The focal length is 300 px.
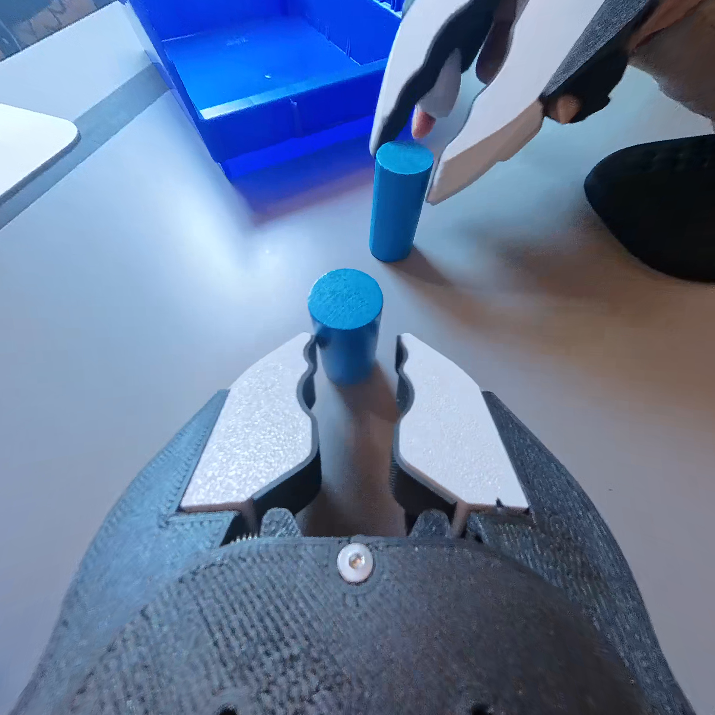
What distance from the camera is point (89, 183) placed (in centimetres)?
23.4

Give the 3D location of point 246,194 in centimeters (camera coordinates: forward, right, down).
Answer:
(23.1, -8.5, -12.5)

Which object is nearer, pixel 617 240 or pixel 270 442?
pixel 270 442

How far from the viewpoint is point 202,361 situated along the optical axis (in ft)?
0.555

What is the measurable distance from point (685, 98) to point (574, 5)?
14.4 centimetres

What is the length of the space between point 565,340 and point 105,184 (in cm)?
34.7

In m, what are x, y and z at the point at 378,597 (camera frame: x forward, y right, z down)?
(0.046, 0.003, 0.037)

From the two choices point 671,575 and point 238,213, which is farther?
point 238,213

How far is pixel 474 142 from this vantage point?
5.35 inches

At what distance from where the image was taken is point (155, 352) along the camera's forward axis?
17.2cm

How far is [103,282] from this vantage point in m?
0.193

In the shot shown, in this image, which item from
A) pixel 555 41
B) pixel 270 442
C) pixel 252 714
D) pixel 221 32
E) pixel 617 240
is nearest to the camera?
pixel 252 714

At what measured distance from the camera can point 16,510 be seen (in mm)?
136

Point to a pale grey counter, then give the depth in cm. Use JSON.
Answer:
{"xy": [116, 309], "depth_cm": 18.4}

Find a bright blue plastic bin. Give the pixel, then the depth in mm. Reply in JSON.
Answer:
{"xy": [270, 77], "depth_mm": 303}

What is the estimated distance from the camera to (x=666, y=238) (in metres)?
0.194

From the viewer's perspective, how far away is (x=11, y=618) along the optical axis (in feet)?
0.391

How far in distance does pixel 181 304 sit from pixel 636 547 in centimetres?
26.5

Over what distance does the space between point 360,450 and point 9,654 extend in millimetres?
154
